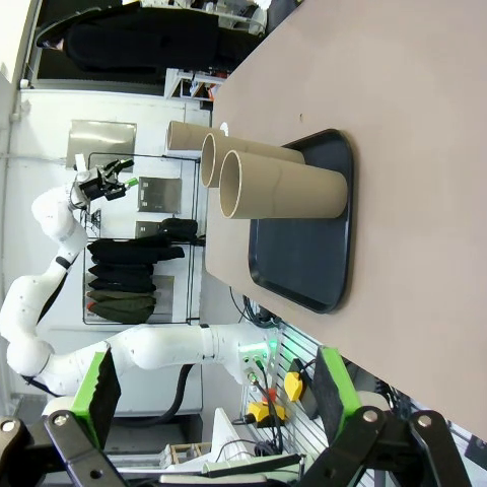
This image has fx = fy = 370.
**What's the tapered matte tan cup @ (261, 187)'s width, in cm?**
A grasp on the tapered matte tan cup @ (261, 187) requires a jaw opening of about 7.1 centimeters.

**Which sits further from the lens, the tapered matte tan cup @ (261, 187) or the tray?**
Comparing how far the tray and the tapered matte tan cup @ (261, 187) are from the camera, the farther is the tray.

**I need the length of the tapered matte tan cup @ (261, 187). (in cm)**
The object referred to as the tapered matte tan cup @ (261, 187) is roughly 17.1 centimeters long.

